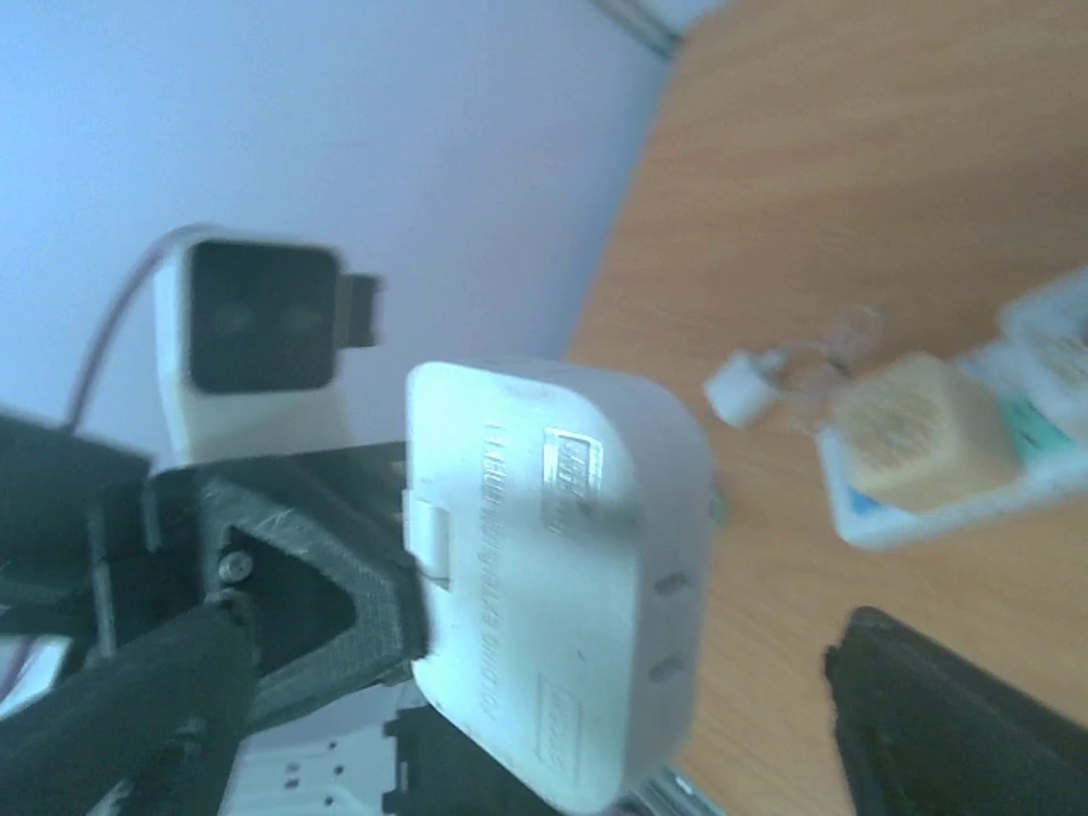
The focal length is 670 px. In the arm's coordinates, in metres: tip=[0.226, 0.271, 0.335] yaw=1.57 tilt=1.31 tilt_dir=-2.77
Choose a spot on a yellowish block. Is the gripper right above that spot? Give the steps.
Yellowish block: at (918, 434)
Spot straight below the gripper: right of the picture
Error right in the picture ≈ -0.024 m
Error up in the picture ≈ 0.147 m
Picture right, in the arm's axes = (cos(yaw), sin(yaw)) = (cos(1.57), sin(1.57)) = (0.001, 1.000)
Picture up, in the arm's axes = (-sin(yaw), cos(yaw)) = (-1.000, 0.001)
Move = error right · picture right + error up · picture up = -0.024 · (0.001, 1.000) + 0.147 · (-1.000, 0.001) = (-0.147, -0.024) m
Goal = tip + move = (0.226, 0.271) + (-0.147, -0.024) = (0.079, 0.247) m
Length of the move = √((-0.147)² + (-0.024)²) = 0.149 m
Lined up (within 0.02 m)? 0.149 ≥ 0.02, so no
